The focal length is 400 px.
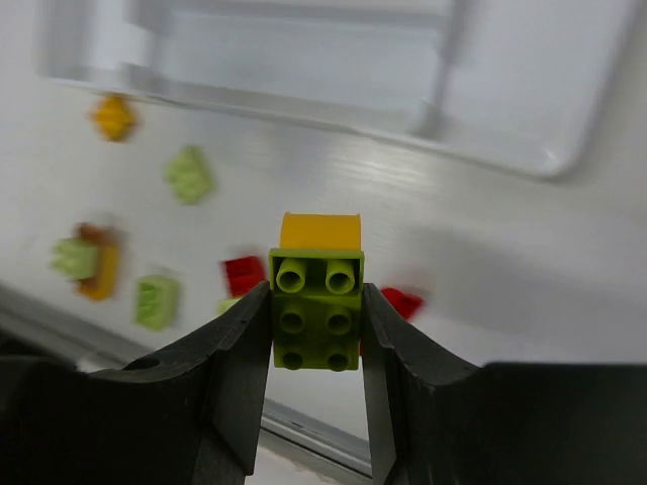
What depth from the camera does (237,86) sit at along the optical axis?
0.34 m

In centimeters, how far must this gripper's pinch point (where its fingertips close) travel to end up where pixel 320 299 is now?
1.5

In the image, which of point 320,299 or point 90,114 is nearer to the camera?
point 320,299

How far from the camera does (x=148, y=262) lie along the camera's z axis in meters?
0.40

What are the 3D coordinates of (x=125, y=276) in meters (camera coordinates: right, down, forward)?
(-0.217, 0.039, 0.415)

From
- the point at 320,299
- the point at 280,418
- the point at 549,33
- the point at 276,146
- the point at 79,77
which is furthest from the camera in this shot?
the point at 79,77

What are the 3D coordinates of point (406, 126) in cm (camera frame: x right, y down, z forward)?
(5.5, -8.3, 29.2)

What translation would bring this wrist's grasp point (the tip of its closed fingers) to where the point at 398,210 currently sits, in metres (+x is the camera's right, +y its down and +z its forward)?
(0.057, -0.041, 0.155)

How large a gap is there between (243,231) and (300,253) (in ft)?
0.77

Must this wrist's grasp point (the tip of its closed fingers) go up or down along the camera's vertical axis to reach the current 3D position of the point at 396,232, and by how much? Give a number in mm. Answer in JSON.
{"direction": "up", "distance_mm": 24}

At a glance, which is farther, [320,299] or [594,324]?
[594,324]

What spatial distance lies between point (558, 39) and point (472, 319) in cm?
19.7

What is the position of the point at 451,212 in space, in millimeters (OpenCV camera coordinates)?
(87, -20, 290)

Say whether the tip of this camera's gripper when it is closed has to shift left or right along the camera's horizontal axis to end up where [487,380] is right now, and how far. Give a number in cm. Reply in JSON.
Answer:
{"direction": "right", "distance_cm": 1.9}

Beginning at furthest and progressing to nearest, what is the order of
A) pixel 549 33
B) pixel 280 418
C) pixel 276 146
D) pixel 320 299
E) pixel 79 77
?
pixel 79 77 > pixel 280 418 > pixel 276 146 > pixel 549 33 > pixel 320 299

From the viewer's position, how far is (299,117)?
0.32 metres

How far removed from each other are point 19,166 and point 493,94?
0.51 meters

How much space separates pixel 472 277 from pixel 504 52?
157 millimetres

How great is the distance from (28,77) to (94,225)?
186 millimetres

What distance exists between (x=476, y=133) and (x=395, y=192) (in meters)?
0.07

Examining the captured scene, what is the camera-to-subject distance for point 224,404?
80 mm

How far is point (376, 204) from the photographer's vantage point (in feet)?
1.02

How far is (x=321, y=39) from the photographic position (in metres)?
0.31

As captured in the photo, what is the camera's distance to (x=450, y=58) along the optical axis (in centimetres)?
27.7

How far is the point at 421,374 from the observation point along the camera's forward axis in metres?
0.07

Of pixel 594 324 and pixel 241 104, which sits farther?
pixel 241 104

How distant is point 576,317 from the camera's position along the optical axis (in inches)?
10.53
